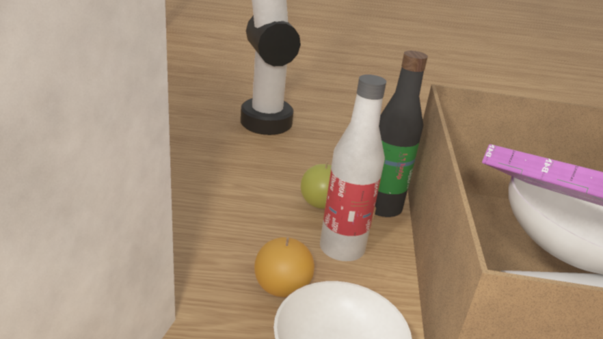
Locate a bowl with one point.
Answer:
(567, 217)

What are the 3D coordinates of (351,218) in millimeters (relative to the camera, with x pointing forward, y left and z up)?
(626, -60, -58)

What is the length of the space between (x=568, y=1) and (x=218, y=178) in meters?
2.086

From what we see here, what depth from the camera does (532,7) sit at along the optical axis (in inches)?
82.40

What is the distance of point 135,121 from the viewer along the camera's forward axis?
38.4cm

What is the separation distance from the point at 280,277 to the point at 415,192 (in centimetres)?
27.7

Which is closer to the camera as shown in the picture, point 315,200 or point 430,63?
point 315,200

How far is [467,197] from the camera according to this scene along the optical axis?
0.815 metres

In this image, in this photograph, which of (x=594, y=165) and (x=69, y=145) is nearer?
(x=69, y=145)

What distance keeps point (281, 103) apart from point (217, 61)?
0.352 metres

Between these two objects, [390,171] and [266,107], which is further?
[266,107]

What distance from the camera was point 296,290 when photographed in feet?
1.831

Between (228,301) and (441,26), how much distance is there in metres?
1.366

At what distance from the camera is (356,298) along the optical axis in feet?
1.883

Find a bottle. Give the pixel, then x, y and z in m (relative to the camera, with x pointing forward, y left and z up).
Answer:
(400, 135), at (0.684, -0.129, 0.044)

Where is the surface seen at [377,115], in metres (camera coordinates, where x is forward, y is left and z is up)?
(0.577, -0.084, 0.060)

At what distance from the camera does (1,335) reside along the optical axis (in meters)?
0.302

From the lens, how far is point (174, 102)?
1.007m

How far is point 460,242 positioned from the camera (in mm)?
479
